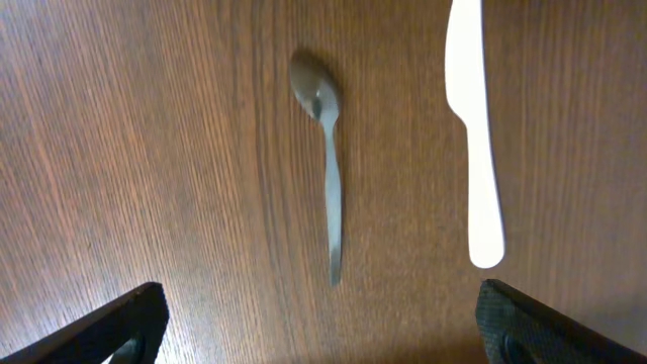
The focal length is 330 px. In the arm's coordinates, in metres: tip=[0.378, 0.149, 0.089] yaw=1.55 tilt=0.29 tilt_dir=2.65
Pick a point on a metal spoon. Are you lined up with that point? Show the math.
Metal spoon: pixel (313, 85)
Where the gripper would land: (299, 207)
Gap right in the picture ≈ 0.008 m
Gap up in the picture ≈ 0.068 m
Picture right, in the arm's axes = (cos(yaw), sin(yaw)) = (cos(1.55), sin(1.55)) = (0.021, 1.000)
Picture up, in the arm's axes = (-sin(yaw), cos(yaw)) = (-1.000, 0.021)
Move = gap right * picture right + gap up * picture up = 0.008 * (0.021, 1.000) + 0.068 * (-1.000, 0.021) = (-0.068, 0.009) m
Goal = tip + move = (0.378, 0.149) + (-0.068, 0.009) = (0.310, 0.158) m
Distance to move = sqrt((-0.068)^2 + 0.009^2) = 0.069 m
Lined up (within 0.02 m)? 0.069 >= 0.02, so no
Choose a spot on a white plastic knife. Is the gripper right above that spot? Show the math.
White plastic knife: pixel (463, 46)
Where the gripper would land: (299, 207)
Gap right in the picture ≈ 0.091 m
Gap up in the picture ≈ 0.092 m
Picture right, in the arm's axes = (cos(yaw), sin(yaw)) = (cos(1.55), sin(1.55)) = (0.021, 1.000)
Picture up, in the arm's axes = (-sin(yaw), cos(yaw)) = (-1.000, 0.021)
Move = gap right * picture right + gap up * picture up = 0.091 * (0.021, 1.000) + 0.092 * (-1.000, 0.021) = (-0.090, 0.093) m
Goal = tip + move = (0.378, 0.149) + (-0.090, 0.093) = (0.288, 0.242) m
Distance to move = sqrt((-0.090)^2 + 0.093^2) = 0.129 m
Lined up (within 0.02 m)? 0.129 >= 0.02, so no
